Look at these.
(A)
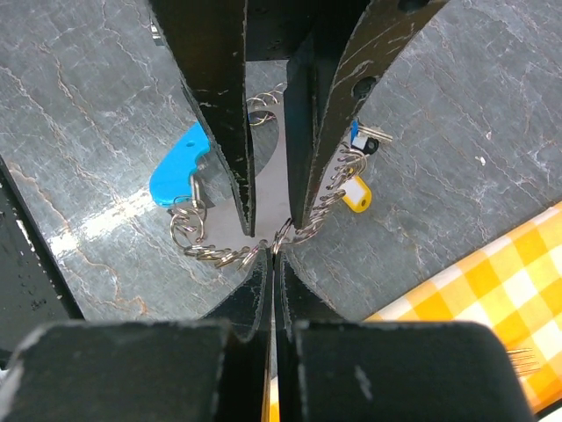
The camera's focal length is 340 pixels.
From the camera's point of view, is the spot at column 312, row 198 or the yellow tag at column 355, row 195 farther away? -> The yellow tag at column 355, row 195 is the farther one.
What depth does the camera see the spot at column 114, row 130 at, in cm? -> Roughly 26.9 cm.
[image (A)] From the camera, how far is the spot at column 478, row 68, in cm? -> Roughly 31.6 cm.
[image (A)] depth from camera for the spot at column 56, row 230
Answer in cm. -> Its depth is about 25.5 cm.
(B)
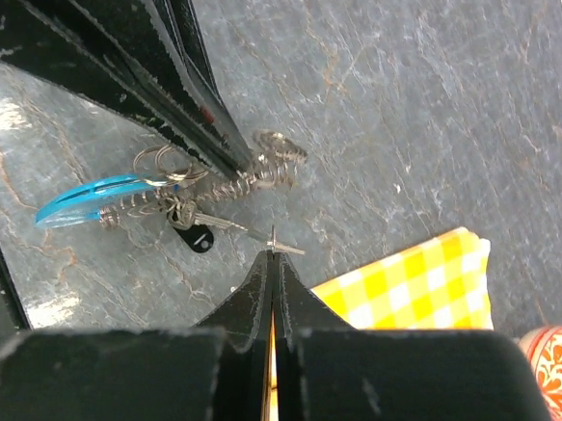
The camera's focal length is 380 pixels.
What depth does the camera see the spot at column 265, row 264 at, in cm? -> Around 12.9 cm.
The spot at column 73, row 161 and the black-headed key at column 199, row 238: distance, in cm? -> Around 11.0 cm, point to point.
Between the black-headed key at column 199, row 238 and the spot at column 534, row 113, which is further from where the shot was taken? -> The spot at column 534, row 113 is the farther one.
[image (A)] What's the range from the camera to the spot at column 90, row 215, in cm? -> Its depth is about 25.9 cm.
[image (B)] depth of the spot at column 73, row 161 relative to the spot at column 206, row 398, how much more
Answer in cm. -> by 24.3 cm
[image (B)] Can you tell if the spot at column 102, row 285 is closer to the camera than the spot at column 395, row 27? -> yes
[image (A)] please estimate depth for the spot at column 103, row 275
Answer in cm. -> It's about 25.5 cm away.
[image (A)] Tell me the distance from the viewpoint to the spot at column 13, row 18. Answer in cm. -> 27.0 cm from the camera.
